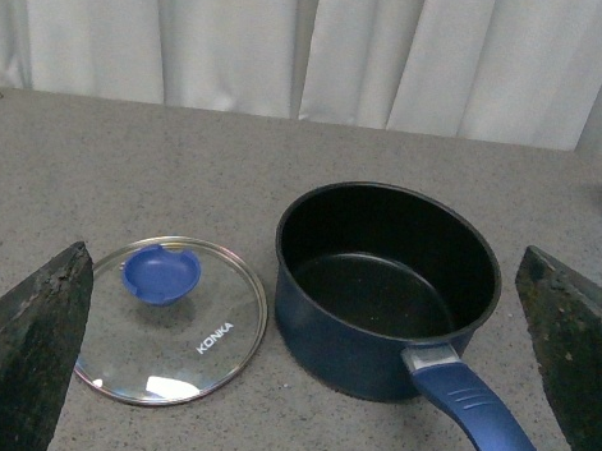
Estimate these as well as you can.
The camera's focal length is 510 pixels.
Would you need to slide right to line up with the pot at column 389, row 281? Format: JSON
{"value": true}

In the gripper frame, how far must I translate up or down so I'm aligned with the pot at column 389, row 281 (metres)? Round it. Format: JSON Positive means up.
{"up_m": -0.26}

How much does the wrist need to advance for the fingertips to be even with the pot at column 389, row 281 (metres)? Round it. Format: JSON
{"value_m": 0.27}

